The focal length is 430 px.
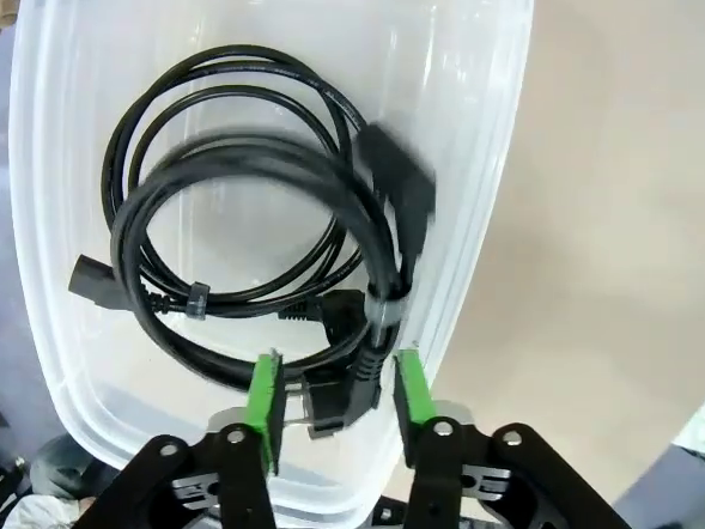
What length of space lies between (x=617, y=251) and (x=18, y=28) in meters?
0.365

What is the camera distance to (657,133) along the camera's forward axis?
0.223 metres

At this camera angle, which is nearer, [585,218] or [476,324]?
[585,218]

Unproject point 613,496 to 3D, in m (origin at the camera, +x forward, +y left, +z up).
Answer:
(0.351, -0.276, -0.241)

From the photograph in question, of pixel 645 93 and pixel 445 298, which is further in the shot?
pixel 645 93

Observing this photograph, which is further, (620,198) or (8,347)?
(8,347)

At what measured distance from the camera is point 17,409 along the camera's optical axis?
6.284ft

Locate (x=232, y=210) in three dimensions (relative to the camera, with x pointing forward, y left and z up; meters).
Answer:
(0.275, 0.078, 0.036)

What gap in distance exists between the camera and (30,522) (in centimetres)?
116.4

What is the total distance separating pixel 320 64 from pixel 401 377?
0.181 metres

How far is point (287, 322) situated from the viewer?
0.305 m

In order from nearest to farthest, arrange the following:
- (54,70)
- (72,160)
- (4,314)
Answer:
1. (54,70)
2. (72,160)
3. (4,314)

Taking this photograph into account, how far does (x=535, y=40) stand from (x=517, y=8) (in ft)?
0.389

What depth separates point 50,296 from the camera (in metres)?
0.202

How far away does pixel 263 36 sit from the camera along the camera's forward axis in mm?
226

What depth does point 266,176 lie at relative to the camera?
0.159m

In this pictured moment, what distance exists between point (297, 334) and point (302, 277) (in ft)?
0.198

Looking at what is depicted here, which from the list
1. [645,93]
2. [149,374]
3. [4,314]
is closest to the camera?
[645,93]

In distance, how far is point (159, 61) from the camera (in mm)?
225

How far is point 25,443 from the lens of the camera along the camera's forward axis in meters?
2.048

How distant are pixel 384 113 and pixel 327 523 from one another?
0.792 feet

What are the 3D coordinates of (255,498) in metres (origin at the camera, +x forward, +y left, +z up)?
(0.080, 0.020, -0.049)

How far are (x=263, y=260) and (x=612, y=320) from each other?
0.253 metres
